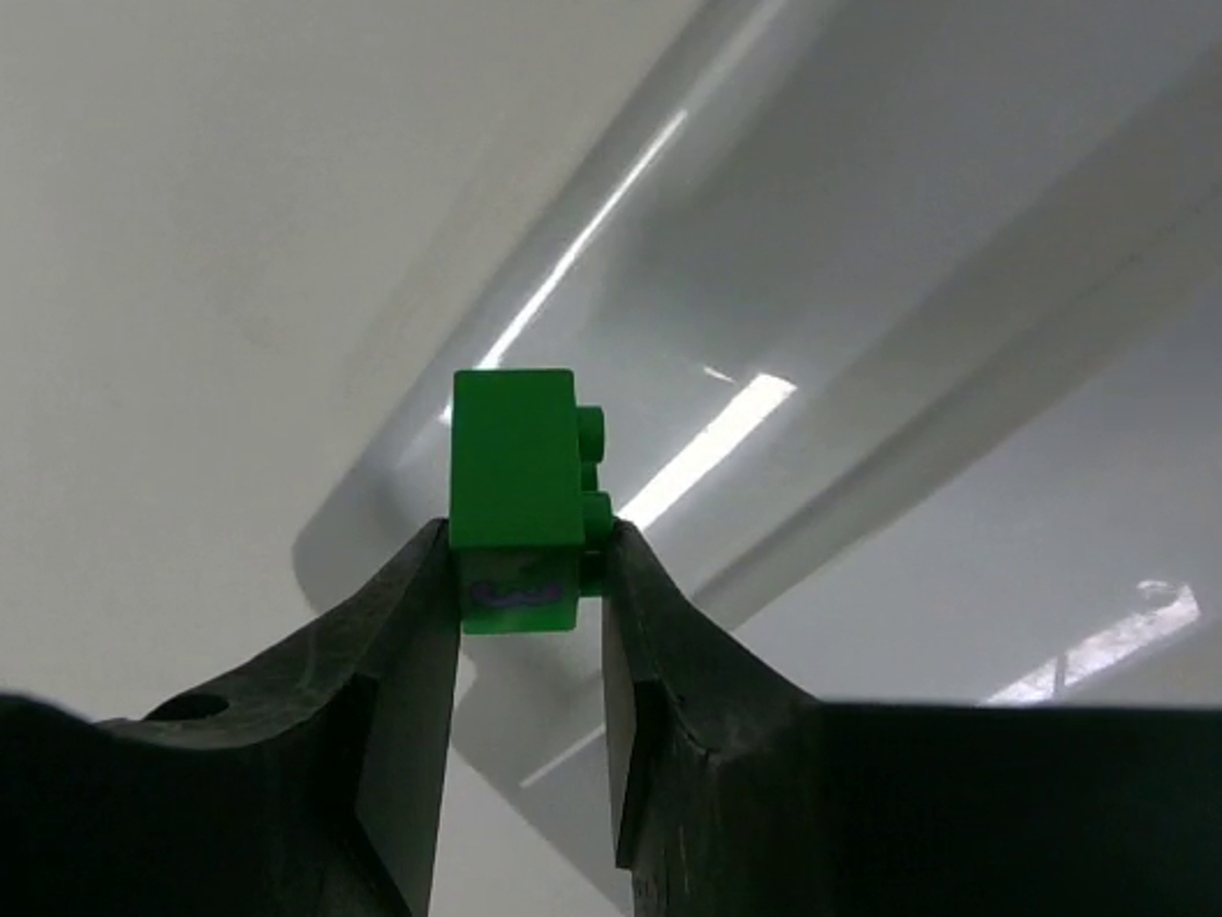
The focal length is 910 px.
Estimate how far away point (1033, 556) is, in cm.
17.8
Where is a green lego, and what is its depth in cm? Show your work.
Position in the image: (528, 508)
Edges: (527, 372), (533, 631)
Size in pixels = sqrt((533 - 527)^2 + (631 - 372)^2) = 259 px
Physical size ≈ 4.1 cm
Distance from the camera = focal length * physical size / size in pixels = 910 * 4.1 / 259 = 14.4 cm
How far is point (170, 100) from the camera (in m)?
0.222
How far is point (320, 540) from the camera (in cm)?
25.7
